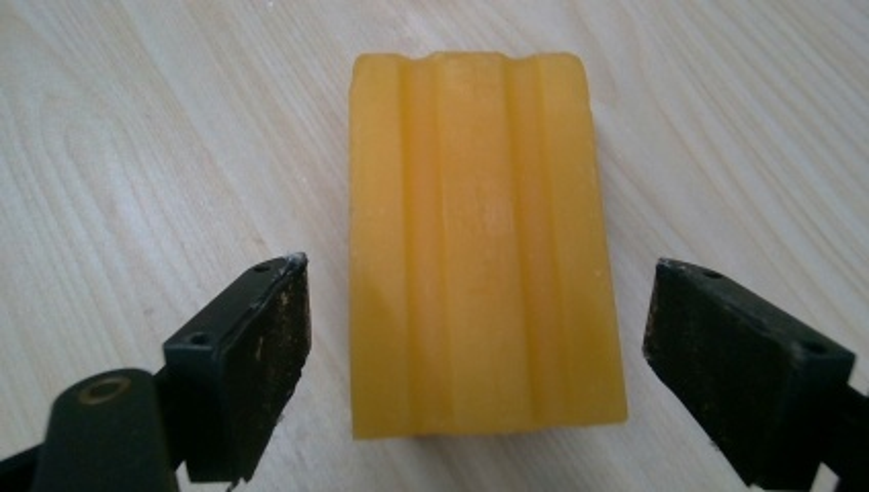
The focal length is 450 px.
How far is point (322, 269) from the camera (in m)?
0.148
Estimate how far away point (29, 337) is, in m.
0.140
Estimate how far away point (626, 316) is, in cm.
15.1
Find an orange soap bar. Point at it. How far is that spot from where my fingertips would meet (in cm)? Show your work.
Where the fingertips would meet: at (469, 271), depth ≈ 11.2 cm
Orange soap bar: at (484, 331), depth ≈ 11.7 cm
Forward = object depth − fingertip depth = 11.7 − 11.2 = 0.5 cm
Right of the fingertips ≈ 0.4 cm
Down from the fingertips ≈ 1.6 cm
Straight-line distance = √(forward² + right² + down²) = √(0.5² + 0.4² + 1.6²) = 1.7 cm
